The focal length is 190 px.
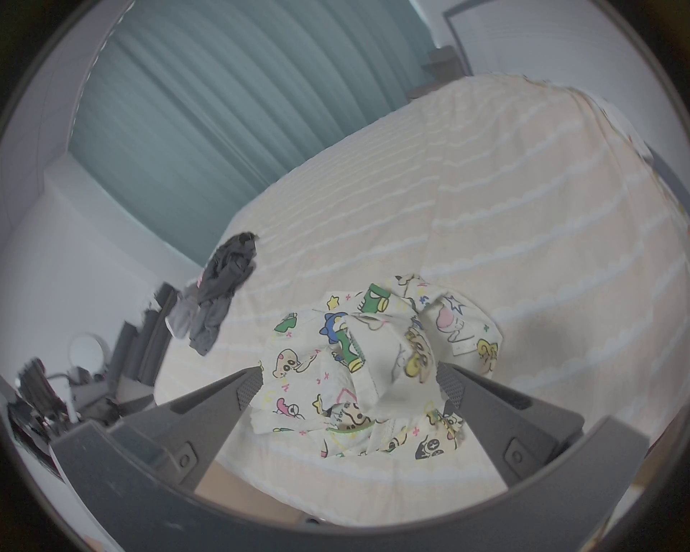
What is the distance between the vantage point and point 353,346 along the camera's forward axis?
0.553 ft

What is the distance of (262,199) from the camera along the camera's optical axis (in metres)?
1.10

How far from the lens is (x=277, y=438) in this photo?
8.43 inches

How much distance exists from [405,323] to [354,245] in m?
0.22

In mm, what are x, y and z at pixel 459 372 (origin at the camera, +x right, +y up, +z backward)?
(51, -43, -69)

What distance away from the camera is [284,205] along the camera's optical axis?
2.532ft

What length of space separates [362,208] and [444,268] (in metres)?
0.25

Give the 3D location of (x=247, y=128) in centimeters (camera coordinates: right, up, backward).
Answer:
(-73.8, 112.9, -108.1)

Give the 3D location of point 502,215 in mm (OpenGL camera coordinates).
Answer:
(233, 90, -214)

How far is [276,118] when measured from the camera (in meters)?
1.06

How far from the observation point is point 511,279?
0.575 feet

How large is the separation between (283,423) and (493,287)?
11.90 inches

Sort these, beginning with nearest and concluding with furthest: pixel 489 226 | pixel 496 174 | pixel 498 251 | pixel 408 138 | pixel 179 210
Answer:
pixel 498 251 < pixel 489 226 < pixel 496 174 < pixel 408 138 < pixel 179 210

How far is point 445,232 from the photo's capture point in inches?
10.05

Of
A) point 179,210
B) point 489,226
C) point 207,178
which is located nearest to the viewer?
point 489,226

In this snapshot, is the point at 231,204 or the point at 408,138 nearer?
the point at 408,138

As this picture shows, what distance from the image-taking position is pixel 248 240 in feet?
2.17

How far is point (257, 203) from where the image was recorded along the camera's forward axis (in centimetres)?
115.3

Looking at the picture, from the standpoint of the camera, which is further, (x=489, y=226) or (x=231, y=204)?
(x=231, y=204)

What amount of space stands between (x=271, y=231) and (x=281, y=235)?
0.370 feet

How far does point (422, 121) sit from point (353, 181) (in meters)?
0.38

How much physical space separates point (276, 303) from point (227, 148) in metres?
1.55

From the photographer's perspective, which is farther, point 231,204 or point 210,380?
point 231,204
